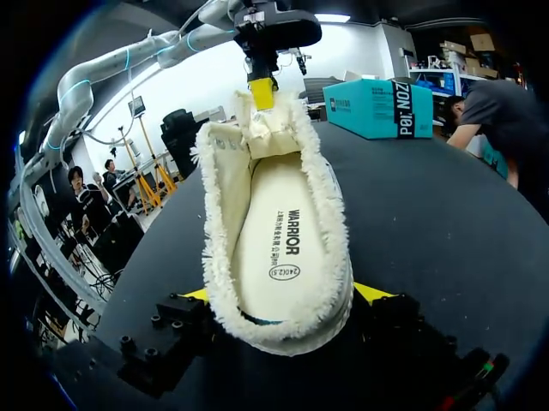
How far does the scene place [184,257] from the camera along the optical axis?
0.541 ft

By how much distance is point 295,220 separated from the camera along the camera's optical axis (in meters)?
0.116

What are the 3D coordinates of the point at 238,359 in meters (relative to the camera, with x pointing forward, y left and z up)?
(0.082, 0.029, -0.086)

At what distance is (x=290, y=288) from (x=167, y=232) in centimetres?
21.1

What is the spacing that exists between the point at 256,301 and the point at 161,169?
10.367 ft

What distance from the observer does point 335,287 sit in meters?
0.068

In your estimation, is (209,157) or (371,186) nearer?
(209,157)

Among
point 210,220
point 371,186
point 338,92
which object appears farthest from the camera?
point 338,92

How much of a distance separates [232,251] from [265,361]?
0.071 meters

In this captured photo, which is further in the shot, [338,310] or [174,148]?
[174,148]

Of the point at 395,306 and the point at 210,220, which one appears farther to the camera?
the point at 210,220

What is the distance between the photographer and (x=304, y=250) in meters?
0.097

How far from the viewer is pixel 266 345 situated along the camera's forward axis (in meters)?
0.065

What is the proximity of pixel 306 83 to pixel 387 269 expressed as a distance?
10.149ft

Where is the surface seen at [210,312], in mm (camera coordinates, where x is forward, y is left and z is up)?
(85, 42, -54)

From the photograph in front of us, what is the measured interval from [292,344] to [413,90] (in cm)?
52.2

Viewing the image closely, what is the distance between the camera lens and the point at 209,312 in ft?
0.275

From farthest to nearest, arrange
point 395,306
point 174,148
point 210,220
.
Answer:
point 174,148 → point 210,220 → point 395,306

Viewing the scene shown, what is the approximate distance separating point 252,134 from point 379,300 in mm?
167

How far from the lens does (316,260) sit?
91 mm

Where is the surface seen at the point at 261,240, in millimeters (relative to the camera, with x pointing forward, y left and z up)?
(110, 15, -14)

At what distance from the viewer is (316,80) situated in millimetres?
2301

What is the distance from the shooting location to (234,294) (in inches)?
2.90
